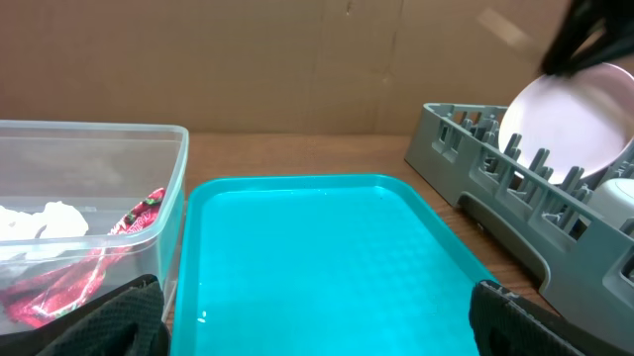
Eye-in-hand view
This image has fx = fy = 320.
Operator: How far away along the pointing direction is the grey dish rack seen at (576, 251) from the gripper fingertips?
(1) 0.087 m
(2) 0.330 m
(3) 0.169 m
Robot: 3
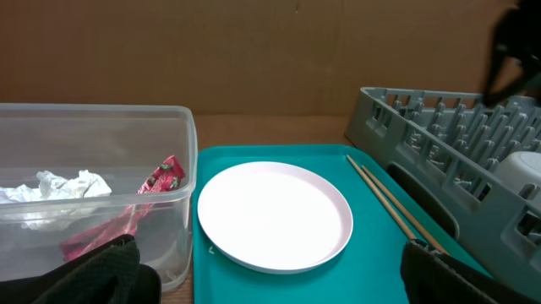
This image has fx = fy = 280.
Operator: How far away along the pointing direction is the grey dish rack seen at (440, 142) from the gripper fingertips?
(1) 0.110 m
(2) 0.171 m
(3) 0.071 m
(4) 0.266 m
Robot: 4
